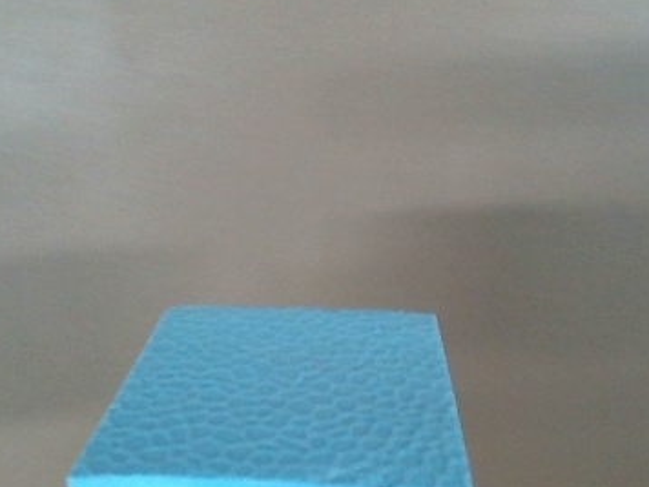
**Question:** Depth estimate for the blue block at x=281, y=435, please.
**Answer:** Maybe 114 mm.

**Question:** I want to know how far the point at x=270, y=90 is from the camera.
**Answer:** 284 mm from the camera.

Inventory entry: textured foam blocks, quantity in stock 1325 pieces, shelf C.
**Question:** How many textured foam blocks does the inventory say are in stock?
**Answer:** The inventory lists 1325 pieces in stock.

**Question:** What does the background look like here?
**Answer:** A blurry, plain brownish-grey surface.

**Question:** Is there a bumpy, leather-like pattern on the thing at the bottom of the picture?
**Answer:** Yes, there is.

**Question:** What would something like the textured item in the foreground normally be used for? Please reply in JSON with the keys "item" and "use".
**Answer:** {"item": "blue block with a pebbled surface", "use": "possibly padding, building or play, though its exact purpose isn't clear"}

**Question:** Taking depth into account, what's the distance between the blue block at x=281, y=435 and the point at x=640, y=285?
**Answer:** About 238 mm, straight-line.

**Question:** How far back from the lens is the point at x=139, y=383?
**Answer:** The depth is 128 mm.

